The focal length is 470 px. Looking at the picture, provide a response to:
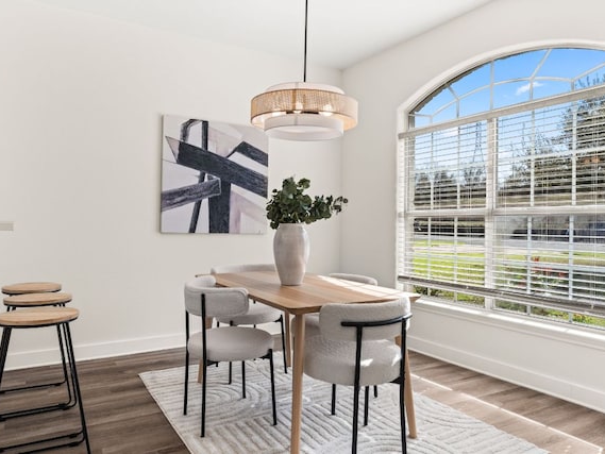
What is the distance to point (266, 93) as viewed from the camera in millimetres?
2586

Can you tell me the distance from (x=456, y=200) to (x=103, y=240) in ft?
9.54

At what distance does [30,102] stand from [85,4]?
864mm

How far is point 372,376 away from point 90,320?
2.64 m

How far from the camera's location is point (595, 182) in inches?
115

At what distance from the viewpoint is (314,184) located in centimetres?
490

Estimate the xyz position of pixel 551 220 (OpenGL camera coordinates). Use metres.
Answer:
(1.68, 0.04, -3.16)

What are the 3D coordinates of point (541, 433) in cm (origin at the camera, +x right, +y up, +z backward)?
(128, -110, -250)

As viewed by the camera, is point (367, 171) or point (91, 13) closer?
point (91, 13)

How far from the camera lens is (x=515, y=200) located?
3.39m

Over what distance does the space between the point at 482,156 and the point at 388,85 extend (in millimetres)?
1264

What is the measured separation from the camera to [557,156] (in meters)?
3.11

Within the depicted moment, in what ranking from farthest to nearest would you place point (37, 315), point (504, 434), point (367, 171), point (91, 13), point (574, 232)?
1. point (367, 171)
2. point (91, 13)
3. point (574, 232)
4. point (504, 434)
5. point (37, 315)

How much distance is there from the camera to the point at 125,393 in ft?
9.74

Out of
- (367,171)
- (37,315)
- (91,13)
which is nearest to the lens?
(37,315)

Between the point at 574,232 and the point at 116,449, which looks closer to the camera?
the point at 116,449

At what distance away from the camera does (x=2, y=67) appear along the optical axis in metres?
3.38

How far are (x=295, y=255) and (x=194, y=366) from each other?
1383 mm

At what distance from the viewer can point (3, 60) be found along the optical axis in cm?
339

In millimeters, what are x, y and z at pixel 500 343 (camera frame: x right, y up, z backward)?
(1436, -849, -3399)

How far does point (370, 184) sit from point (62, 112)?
2.78 meters

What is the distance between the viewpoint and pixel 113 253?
12.6 ft

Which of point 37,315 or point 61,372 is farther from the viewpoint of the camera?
point 61,372
